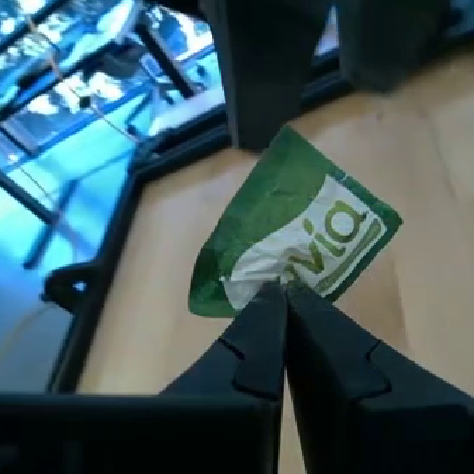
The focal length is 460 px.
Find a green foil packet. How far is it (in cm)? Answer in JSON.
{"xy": [308, 235], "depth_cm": 11.1}
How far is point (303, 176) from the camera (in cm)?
11.2
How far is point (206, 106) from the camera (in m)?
0.587
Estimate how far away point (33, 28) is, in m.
3.037
